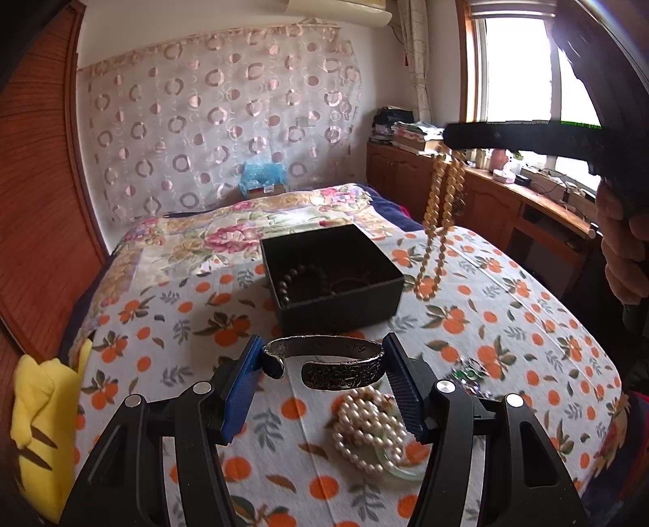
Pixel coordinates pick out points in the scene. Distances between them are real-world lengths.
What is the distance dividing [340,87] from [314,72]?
10.25 inches

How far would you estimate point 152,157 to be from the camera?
142.1 centimetres

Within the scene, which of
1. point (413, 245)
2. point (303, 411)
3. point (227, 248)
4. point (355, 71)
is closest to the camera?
point (303, 411)

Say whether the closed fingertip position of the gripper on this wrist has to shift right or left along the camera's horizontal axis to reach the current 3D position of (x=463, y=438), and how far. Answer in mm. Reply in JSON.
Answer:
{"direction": "right", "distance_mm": 38}

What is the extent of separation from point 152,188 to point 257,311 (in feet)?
6.426

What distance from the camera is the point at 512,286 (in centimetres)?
31.2

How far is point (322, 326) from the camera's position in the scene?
0.236 meters

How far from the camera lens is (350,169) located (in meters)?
2.115

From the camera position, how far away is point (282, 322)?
0.216 metres

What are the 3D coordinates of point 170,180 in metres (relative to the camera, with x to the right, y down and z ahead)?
(-1.210, -0.751, 1.594)

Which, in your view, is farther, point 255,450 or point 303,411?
point 303,411

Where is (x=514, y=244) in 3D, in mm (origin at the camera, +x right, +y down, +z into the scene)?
(1086, -180, 1110)

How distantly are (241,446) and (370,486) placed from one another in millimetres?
105

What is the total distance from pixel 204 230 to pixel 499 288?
1184 mm

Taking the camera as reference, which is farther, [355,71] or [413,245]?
[355,71]

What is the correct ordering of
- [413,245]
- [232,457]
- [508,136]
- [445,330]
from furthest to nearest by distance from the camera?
[413,245], [445,330], [232,457], [508,136]

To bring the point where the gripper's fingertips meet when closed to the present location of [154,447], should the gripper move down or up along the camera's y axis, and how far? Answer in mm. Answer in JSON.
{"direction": "down", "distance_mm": 19}

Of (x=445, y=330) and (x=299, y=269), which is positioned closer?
(x=445, y=330)

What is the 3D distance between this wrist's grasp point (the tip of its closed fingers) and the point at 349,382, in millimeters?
42

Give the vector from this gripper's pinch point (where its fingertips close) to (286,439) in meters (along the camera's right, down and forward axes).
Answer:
(-0.030, 0.095, 0.036)

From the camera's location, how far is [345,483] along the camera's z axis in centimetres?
13.7

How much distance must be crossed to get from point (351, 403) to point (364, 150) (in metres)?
2.295

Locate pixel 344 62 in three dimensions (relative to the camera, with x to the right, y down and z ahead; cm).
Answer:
(17.1, -179.1, 152.1)

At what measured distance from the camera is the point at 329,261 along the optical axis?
339 mm

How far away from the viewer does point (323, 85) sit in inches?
63.00

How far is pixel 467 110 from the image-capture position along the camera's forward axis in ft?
4.505

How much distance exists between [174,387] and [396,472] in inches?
8.32
